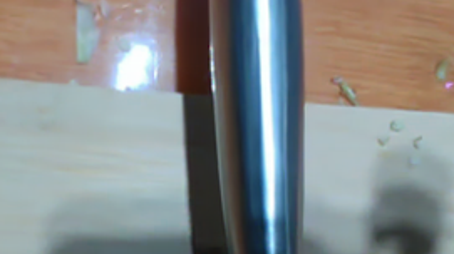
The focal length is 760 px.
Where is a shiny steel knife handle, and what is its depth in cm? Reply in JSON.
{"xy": [255, 0], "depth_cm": 16.5}
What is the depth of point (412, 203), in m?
0.27
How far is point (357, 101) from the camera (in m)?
0.29
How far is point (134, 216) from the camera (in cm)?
26.9
